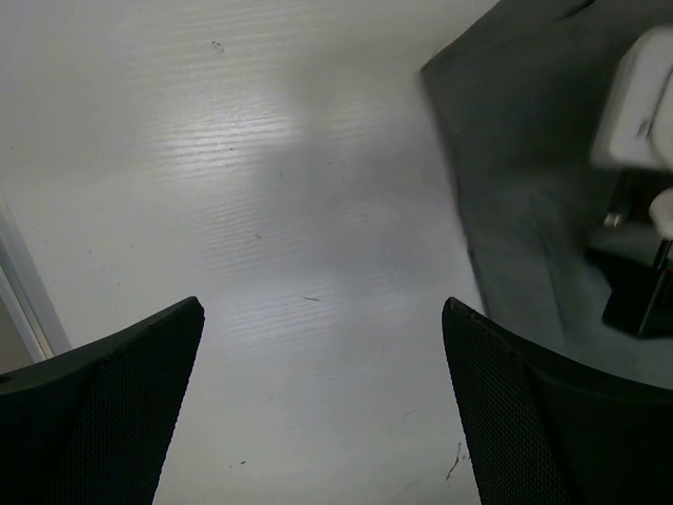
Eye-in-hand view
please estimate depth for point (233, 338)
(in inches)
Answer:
about 11.8 inches
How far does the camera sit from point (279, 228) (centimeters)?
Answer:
about 27.5 centimeters
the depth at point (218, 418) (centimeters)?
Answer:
about 31.9 centimeters
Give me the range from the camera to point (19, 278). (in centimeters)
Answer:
about 28.0 centimeters
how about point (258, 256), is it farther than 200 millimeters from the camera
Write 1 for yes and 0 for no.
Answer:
1
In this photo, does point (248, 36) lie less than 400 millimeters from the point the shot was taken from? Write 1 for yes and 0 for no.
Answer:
1
